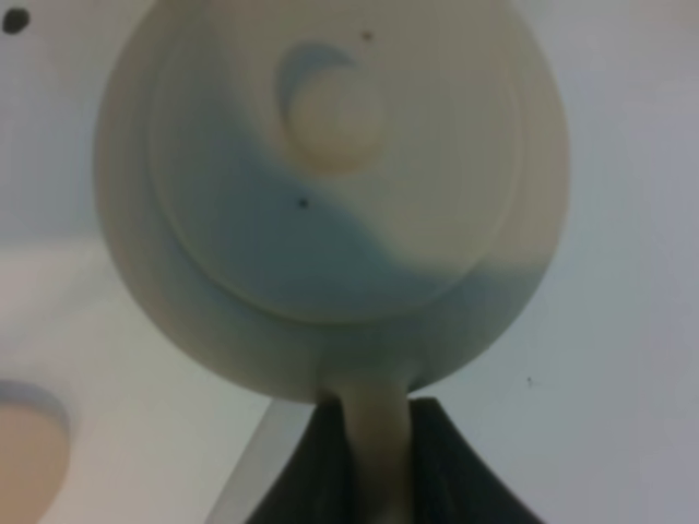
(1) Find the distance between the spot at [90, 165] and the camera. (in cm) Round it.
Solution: 21 centimetres
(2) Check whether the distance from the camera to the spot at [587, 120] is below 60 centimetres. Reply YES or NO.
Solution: YES
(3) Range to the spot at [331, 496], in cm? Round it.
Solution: 9 centimetres
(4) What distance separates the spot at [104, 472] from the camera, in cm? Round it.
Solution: 32 centimetres
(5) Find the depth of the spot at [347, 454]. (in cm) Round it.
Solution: 10 centimetres
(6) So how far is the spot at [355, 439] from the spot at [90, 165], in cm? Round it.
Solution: 15 centimetres
